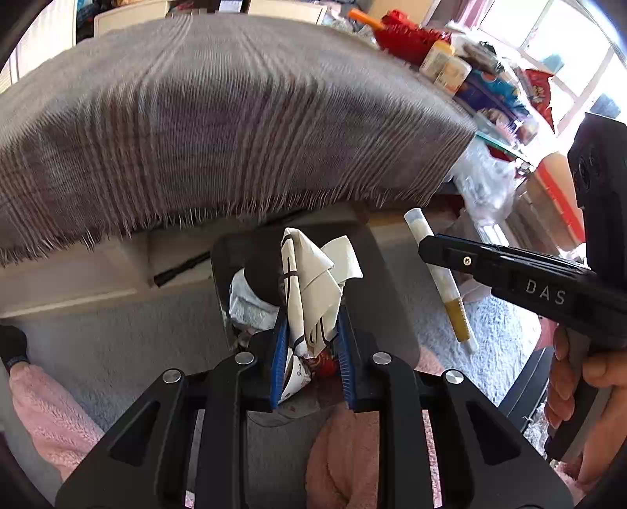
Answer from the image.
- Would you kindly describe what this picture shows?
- A hand-held black gripper with blue-edged fingers is positioned over a dark bin holding crumpled cream-coloured material, beside a surface draped with a grey striped fringed cloth, with a cluttered area near a window.
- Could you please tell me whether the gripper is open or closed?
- The gripper is open, with a gap between its two blue-edged fingers.
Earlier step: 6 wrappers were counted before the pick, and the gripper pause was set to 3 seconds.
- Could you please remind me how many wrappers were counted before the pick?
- 6 wrappers
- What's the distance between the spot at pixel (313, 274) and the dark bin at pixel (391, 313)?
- 17.5 cm
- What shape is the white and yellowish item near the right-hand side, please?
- Long and cylindrical
